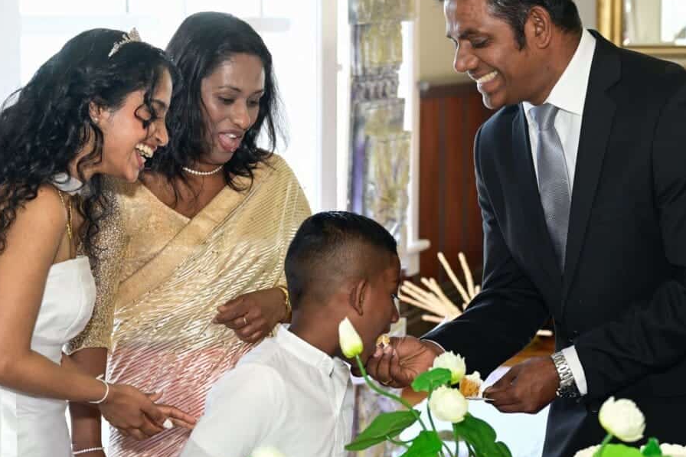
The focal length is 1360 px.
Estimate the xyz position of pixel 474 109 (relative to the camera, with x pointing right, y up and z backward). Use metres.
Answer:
(0.72, 0.66, -7.54)

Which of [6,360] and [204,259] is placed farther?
[204,259]

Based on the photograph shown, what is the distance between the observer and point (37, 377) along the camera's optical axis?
78.3 inches

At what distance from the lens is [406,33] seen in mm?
6075

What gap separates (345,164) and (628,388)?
3.21 metres

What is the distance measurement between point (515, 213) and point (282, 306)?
53cm

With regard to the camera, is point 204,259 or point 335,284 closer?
point 335,284

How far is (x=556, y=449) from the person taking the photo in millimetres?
2202

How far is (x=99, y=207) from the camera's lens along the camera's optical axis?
7.65 ft

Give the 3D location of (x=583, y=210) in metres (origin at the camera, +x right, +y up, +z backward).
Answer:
(0.37, 0.03, -2.08)

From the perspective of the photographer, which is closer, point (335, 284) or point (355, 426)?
point (335, 284)

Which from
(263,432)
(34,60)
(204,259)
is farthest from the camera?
(34,60)

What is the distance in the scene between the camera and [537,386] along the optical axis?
6.61 ft

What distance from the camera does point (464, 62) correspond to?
84.6 inches

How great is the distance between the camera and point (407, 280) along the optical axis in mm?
6166

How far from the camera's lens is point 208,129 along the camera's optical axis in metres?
2.47

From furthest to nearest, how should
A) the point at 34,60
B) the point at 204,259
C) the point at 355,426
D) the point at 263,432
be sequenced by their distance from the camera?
1. the point at 355,426
2. the point at 34,60
3. the point at 204,259
4. the point at 263,432

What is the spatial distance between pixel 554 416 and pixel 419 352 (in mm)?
315

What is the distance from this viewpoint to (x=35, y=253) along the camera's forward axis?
6.50ft

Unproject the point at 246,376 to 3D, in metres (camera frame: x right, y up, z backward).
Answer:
(-0.14, -0.21, -1.95)

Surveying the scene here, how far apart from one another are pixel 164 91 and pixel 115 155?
130 mm

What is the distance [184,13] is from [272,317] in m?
2.07

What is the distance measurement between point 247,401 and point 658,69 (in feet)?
2.66
